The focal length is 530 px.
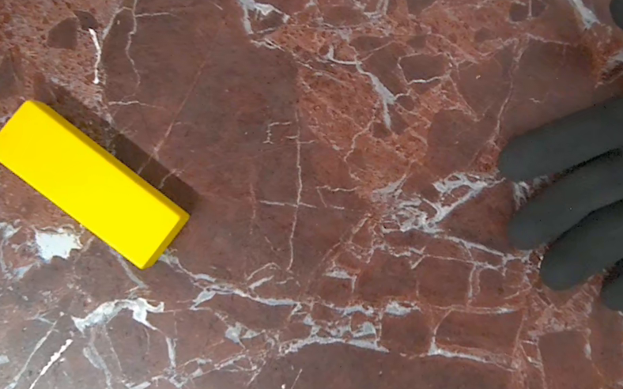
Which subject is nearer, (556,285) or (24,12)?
(556,285)

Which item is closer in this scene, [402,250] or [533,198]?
[533,198]

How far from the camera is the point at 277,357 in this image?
0.298 metres

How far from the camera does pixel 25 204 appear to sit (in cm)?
30.5

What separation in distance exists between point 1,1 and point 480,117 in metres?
0.256

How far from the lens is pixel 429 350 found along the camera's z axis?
292mm

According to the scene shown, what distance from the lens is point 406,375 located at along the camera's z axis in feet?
0.961

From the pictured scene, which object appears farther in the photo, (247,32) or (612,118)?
(247,32)

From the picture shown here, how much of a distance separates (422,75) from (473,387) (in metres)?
0.162

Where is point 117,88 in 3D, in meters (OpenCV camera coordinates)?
(-0.097, -0.053, 0.301)

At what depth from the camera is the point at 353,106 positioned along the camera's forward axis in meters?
0.292

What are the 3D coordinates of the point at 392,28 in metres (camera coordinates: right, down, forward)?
(0.046, -0.087, 0.290)

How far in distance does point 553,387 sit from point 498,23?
0.194m

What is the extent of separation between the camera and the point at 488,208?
0.944 ft

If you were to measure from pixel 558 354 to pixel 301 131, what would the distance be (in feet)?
0.601

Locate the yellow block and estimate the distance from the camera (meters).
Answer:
(88, 183), 0.287 meters

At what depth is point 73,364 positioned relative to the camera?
0.997ft

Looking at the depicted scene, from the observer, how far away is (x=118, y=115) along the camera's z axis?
301 millimetres
